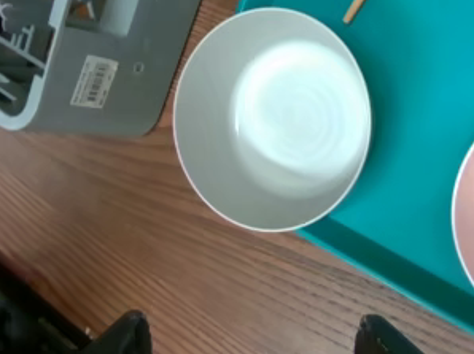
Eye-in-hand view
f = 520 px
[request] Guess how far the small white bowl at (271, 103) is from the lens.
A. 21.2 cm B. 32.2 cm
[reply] B
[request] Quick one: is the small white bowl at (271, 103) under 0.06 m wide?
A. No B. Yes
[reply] A
